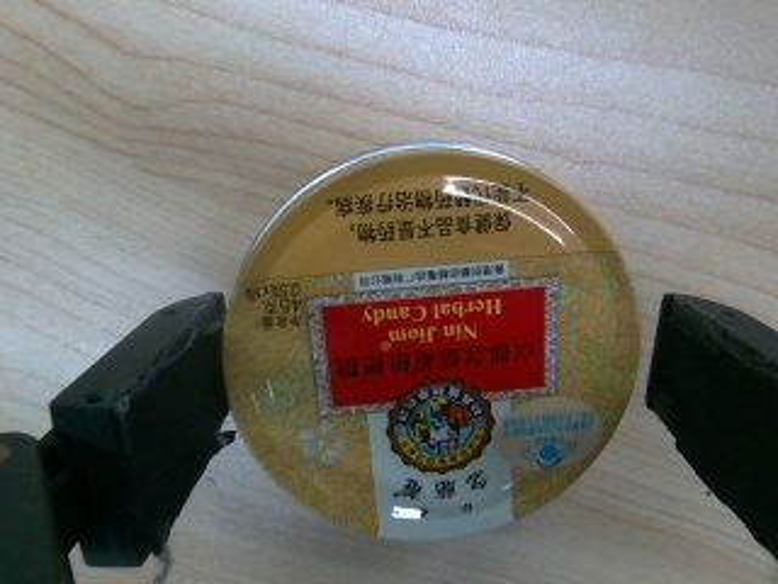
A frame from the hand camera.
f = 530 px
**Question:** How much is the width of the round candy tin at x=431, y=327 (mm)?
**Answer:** 60

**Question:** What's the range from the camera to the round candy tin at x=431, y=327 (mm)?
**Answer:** 74

